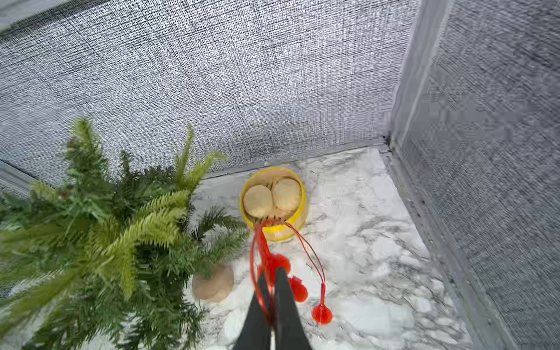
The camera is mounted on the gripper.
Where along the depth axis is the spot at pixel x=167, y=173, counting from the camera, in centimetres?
About 27.7 cm.
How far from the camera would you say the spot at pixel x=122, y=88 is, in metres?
I'd estimate 0.445 m.
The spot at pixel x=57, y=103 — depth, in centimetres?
Approximately 47.6 cm.
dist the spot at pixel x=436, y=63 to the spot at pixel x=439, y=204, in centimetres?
Best guess: 28.9 cm.
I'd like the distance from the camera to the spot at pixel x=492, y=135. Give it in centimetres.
It's about 31.4 cm away.
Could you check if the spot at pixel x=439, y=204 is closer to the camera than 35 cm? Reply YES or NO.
NO
